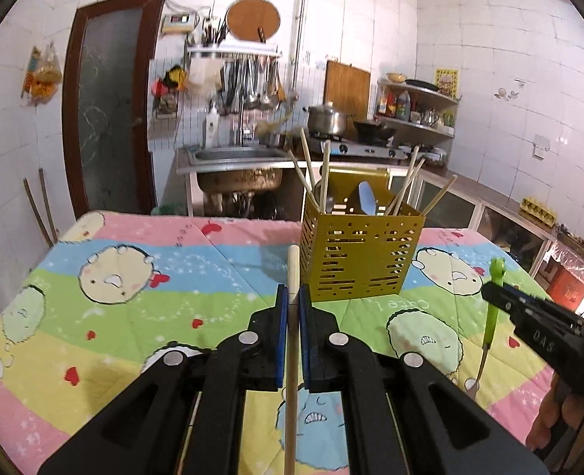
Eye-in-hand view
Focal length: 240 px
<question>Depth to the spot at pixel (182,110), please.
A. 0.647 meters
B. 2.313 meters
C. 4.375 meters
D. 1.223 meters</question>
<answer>D. 1.223 meters</answer>
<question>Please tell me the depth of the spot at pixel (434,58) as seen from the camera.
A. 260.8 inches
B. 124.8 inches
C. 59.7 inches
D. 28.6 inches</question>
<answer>C. 59.7 inches</answer>
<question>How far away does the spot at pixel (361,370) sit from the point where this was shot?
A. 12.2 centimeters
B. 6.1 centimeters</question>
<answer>B. 6.1 centimeters</answer>
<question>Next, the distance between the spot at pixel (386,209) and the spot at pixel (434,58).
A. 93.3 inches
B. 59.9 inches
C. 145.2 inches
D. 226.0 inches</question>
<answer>A. 93.3 inches</answer>
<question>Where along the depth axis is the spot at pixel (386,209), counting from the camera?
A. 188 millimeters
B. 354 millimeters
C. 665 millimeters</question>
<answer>B. 354 millimeters</answer>
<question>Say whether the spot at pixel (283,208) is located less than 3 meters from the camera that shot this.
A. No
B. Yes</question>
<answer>B. Yes</answer>
